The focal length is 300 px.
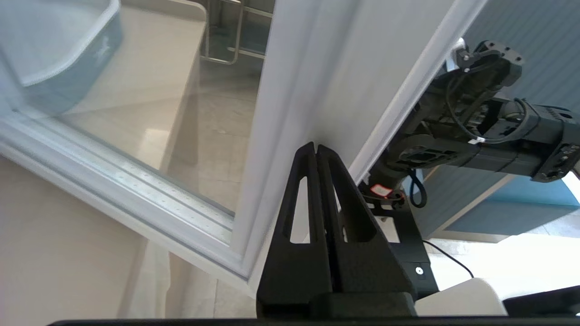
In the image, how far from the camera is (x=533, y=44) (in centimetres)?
103.1

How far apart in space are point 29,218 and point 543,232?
2.403 meters

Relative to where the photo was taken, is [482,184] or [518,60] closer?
[518,60]

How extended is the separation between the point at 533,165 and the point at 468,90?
0.816ft

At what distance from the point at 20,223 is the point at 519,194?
5.301ft

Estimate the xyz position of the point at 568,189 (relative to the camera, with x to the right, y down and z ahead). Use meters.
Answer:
(1.303, 0.115, 1.352)

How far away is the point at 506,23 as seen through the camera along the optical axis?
1.139m

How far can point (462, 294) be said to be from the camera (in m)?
0.259

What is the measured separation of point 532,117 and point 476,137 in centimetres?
13.3

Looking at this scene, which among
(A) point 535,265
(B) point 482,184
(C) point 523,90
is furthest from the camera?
(A) point 535,265

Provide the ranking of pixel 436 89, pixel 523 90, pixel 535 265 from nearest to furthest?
1. pixel 436 89
2. pixel 523 90
3. pixel 535 265

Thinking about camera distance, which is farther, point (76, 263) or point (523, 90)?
point (523, 90)

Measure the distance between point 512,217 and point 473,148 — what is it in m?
1.233

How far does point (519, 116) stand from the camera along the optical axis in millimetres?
422

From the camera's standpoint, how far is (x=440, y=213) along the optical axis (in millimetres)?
1457

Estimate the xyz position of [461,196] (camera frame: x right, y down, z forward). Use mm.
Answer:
(785, 144, 1337)

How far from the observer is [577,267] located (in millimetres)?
1684

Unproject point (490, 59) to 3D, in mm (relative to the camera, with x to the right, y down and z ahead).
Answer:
(248, -131, 358)

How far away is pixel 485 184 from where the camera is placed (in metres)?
1.223

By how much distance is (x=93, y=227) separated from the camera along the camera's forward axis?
31.7 centimetres

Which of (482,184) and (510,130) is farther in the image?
(482,184)

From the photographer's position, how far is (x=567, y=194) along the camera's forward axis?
134.2 cm

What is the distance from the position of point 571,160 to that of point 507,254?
141.2 centimetres
